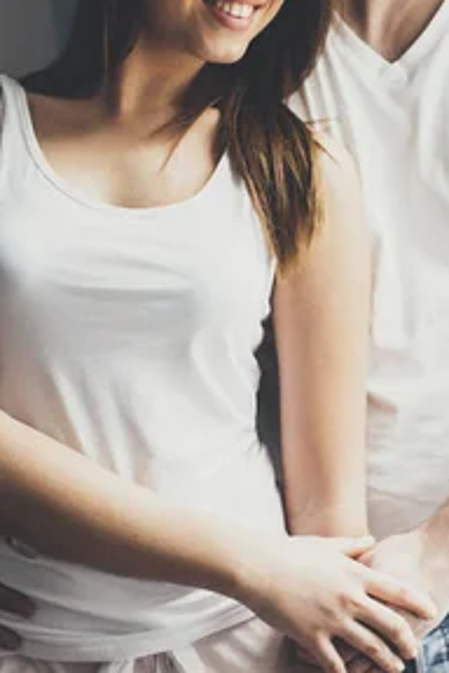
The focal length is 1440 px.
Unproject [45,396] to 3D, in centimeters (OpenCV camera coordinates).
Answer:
(-16, 5, 126)

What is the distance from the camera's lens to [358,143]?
1.41 metres

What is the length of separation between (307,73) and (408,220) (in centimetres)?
18

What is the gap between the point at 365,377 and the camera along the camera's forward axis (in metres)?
1.35

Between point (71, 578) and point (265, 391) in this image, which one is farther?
point (265, 391)

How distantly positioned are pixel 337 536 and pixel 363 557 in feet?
0.10

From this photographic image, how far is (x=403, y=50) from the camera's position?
143 centimetres

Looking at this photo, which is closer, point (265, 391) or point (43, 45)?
point (265, 391)

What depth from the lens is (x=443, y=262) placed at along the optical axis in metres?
1.41

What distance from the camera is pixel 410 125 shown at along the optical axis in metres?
1.41

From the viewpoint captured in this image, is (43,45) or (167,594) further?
(43,45)

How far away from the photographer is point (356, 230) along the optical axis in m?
1.33

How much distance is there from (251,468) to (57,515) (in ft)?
0.67

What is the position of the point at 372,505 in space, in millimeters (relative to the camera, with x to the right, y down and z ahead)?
(147, 167, 1429)

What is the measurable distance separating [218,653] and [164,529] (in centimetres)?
15

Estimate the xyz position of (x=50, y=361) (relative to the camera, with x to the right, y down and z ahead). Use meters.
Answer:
(-0.15, 0.02, 1.25)

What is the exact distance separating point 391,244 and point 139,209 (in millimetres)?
271

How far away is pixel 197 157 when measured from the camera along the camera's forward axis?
133 cm

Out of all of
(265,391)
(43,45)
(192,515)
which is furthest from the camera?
(43,45)

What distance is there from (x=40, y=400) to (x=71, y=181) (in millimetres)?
198

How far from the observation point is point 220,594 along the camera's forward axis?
49.2 inches

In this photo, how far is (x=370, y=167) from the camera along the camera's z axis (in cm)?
141

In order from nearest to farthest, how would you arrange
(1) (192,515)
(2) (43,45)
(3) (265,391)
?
(1) (192,515) < (3) (265,391) < (2) (43,45)
